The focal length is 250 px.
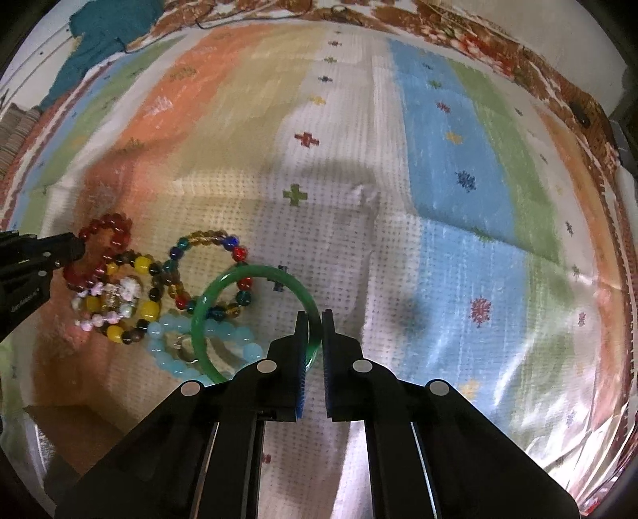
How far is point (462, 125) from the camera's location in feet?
0.69

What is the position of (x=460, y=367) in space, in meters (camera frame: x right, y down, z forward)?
(0.096, 0.072, 0.133)

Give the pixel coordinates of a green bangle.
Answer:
(247,272)

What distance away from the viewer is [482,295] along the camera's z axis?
0.482 ft

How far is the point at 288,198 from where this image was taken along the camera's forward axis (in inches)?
6.32

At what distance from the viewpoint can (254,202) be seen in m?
0.16

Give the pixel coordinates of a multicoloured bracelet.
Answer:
(207, 237)

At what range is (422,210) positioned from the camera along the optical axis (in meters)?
0.16

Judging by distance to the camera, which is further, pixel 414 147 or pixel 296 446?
pixel 414 147

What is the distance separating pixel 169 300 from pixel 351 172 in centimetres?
15.4

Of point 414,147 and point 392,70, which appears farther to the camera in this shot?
point 392,70

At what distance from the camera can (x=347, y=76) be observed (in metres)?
0.22

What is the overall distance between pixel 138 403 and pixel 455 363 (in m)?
0.22

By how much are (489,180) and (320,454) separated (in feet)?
0.86

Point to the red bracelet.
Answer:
(116, 223)

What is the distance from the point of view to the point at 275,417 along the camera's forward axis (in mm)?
65

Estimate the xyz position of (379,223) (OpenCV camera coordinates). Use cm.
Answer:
(4.0, -2.4, 15.3)

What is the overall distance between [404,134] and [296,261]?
15.3cm

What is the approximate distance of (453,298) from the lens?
0.474ft

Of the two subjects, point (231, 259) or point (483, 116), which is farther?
point (483, 116)
